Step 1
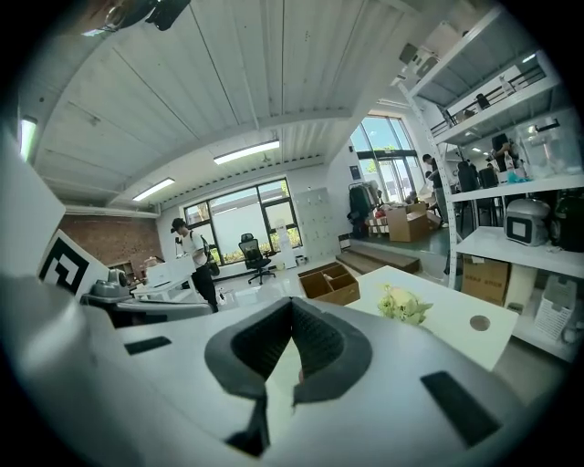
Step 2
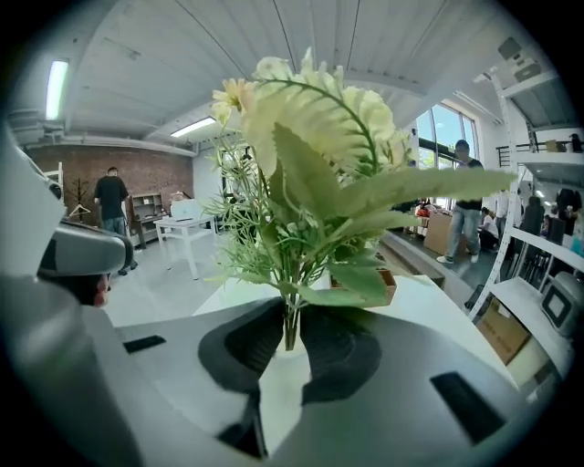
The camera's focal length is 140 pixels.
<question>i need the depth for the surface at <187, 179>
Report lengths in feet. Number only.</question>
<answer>12.3</answer>
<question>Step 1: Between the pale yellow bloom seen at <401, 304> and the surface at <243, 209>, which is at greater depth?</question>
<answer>surface at <243, 209></answer>
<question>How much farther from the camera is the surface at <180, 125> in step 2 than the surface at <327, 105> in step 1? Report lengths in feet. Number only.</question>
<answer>1.5</answer>
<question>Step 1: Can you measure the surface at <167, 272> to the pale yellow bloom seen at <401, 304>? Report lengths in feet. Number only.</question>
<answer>7.0</answer>
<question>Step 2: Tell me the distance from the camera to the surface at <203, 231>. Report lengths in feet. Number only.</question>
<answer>5.9</answer>
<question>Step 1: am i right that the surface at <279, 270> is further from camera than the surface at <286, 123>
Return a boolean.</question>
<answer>True</answer>
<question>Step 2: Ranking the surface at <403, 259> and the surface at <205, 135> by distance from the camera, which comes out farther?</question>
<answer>surface at <205, 135></answer>
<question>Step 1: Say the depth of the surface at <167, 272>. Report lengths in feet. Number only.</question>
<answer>4.4</answer>
